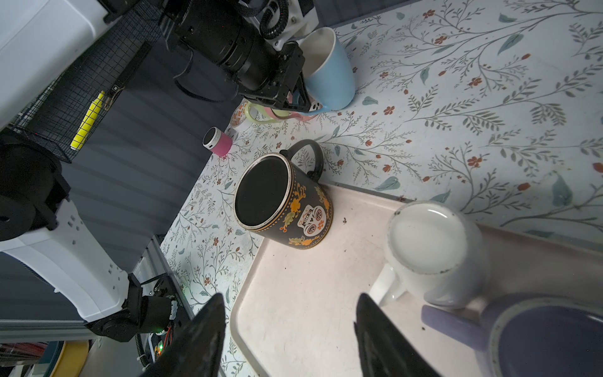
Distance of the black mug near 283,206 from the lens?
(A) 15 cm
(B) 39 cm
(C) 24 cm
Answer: (C)
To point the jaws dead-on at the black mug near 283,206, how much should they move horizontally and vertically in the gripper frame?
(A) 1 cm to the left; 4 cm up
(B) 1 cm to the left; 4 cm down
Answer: (B)
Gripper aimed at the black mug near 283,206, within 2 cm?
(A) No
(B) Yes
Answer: (A)
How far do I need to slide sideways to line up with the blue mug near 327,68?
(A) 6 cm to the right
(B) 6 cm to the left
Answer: (A)
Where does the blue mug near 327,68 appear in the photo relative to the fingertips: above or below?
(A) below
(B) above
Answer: (B)
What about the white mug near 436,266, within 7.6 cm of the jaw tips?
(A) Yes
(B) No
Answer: (B)
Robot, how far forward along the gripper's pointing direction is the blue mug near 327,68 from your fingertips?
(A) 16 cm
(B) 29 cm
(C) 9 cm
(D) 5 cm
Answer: (B)
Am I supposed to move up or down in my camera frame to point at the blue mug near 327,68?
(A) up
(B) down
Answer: (A)
